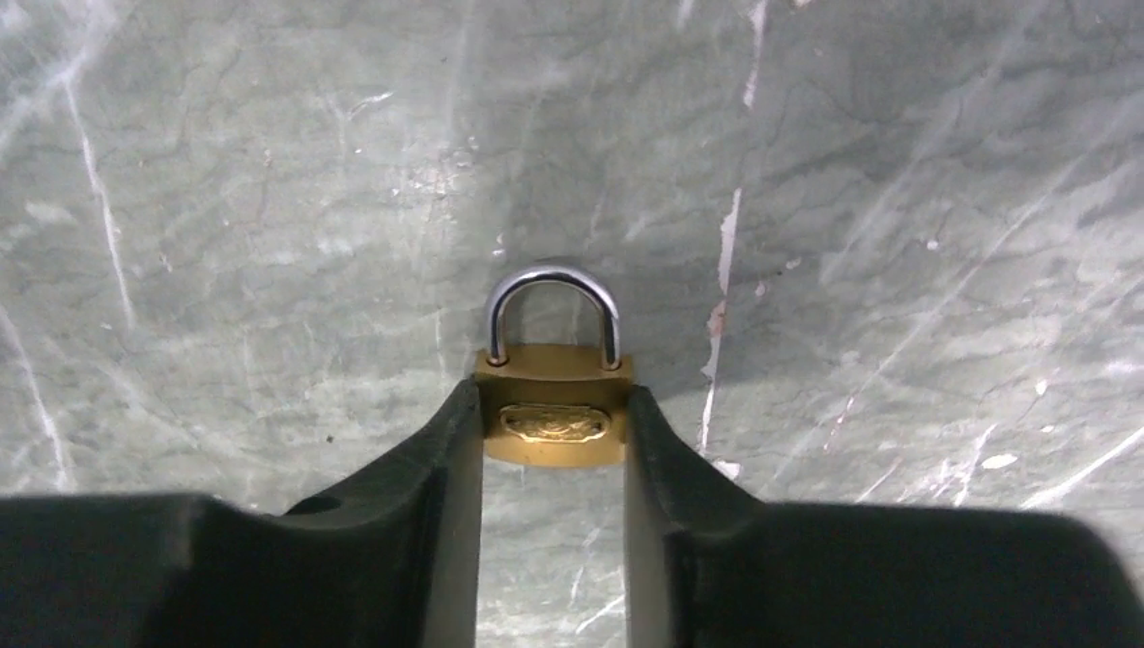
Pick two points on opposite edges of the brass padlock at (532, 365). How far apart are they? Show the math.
True size ≈ 3.6 cm
Edge pixels: (476, 365), (632, 365)
Size in pixels = 632 - 476 = 156 px
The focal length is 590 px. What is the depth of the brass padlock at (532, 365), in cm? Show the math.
Distance = focal length × true size / size in pixels = 590 × 3.6 / 156 = 13.6 cm
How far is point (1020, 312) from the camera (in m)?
0.13
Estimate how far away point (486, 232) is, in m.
0.12
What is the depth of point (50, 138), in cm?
11.3
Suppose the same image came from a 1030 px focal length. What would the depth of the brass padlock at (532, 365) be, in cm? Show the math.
Distance = focal length × true size / size in pixels = 1030 × 3.6 / 156 = 23.8 cm
